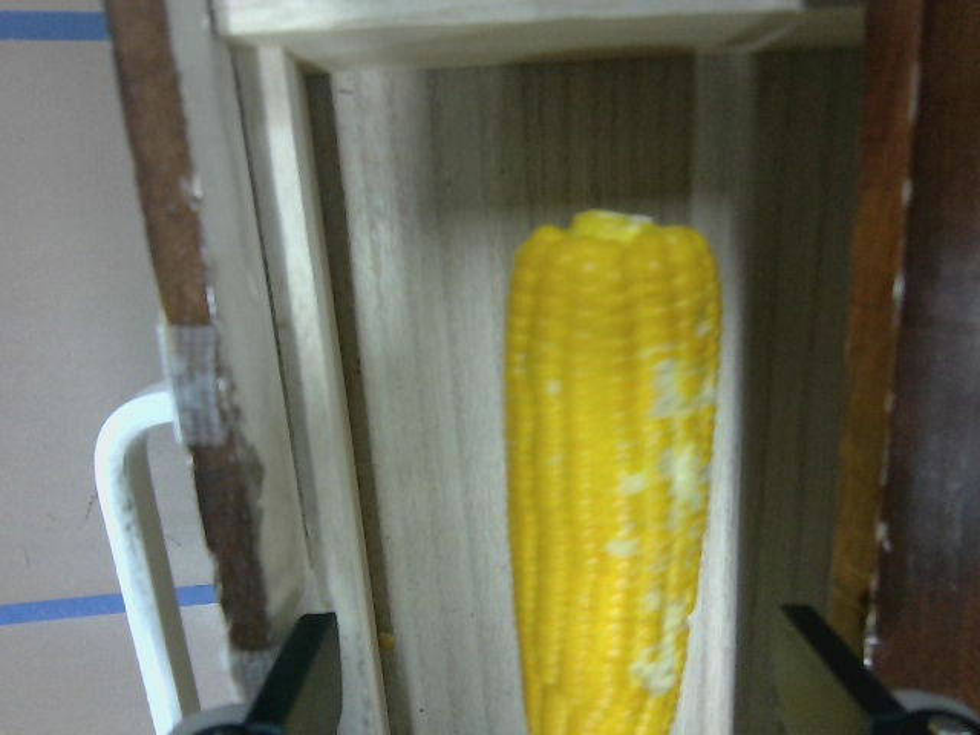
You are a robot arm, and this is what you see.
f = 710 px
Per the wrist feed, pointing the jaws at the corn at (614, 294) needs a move up.
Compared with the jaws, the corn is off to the right.
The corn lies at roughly 5.8 inches from the camera.
